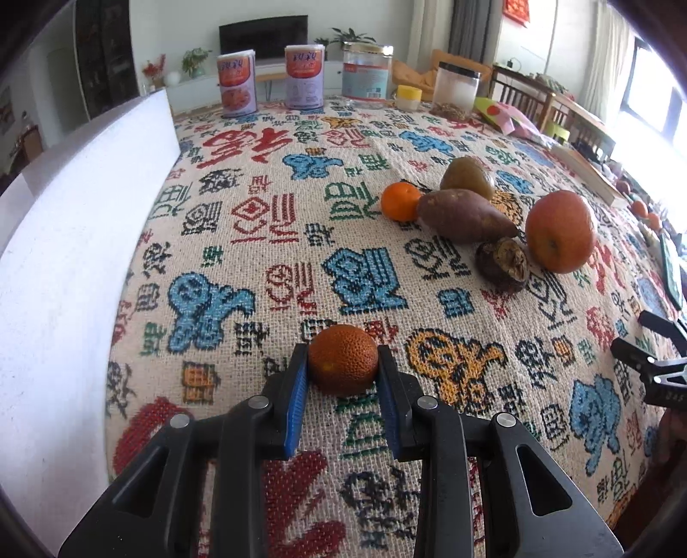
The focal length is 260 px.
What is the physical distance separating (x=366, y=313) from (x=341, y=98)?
17.53 inches

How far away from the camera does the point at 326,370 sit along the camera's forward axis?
104mm

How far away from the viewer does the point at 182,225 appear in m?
0.19

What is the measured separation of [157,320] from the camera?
136 millimetres

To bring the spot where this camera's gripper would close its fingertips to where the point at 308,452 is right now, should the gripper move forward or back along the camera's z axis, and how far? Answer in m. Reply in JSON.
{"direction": "back", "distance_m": 0.029}

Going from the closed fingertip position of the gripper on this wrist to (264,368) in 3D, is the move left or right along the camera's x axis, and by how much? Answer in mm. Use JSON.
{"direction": "left", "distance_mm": 38}

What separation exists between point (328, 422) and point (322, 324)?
0.173 feet

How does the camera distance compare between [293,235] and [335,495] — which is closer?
[335,495]

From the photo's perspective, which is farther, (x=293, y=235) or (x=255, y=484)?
(x=293, y=235)

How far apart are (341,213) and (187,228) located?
0.13 meters

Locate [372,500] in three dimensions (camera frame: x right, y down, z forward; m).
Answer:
(0.015, 0.096, 0.088)

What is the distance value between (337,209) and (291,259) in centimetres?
6.3

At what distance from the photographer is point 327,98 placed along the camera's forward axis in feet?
1.42

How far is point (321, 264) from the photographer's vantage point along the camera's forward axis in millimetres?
168

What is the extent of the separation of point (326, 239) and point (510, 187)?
24.7cm

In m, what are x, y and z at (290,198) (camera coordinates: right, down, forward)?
(-0.042, -0.073, 0.212)

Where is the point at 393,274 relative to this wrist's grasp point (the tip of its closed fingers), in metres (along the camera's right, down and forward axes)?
(0.034, -0.041, 0.035)

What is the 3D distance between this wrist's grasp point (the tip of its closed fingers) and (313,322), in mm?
23

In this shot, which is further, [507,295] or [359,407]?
[507,295]

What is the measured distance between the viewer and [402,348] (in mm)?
135

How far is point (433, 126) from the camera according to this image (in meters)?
0.36

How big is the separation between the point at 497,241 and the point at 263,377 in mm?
172

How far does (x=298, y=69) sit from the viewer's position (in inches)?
12.38

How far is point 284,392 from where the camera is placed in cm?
8.2

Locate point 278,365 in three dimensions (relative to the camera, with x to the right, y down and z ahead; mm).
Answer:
(-31, 41, 127)

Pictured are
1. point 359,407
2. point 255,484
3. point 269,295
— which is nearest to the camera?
point 255,484

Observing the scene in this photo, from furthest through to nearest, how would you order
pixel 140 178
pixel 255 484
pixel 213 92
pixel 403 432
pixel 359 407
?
pixel 213 92
pixel 140 178
pixel 359 407
pixel 403 432
pixel 255 484
